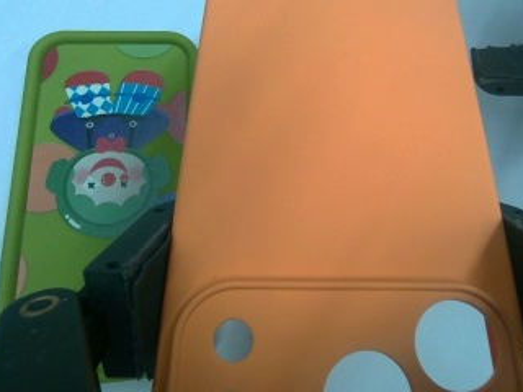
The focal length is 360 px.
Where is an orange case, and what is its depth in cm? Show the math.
Position in the image: (337, 224)
Opposite edges: (178, 195), (496, 195)
Size in pixels = 496 - 178 = 318 px
Real size ≈ 6.8 cm
Distance = focal length * real size / size in pixels = 360 * 6.8 / 318 = 7.7 cm
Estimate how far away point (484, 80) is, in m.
0.146
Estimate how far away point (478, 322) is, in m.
0.163
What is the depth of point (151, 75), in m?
0.164
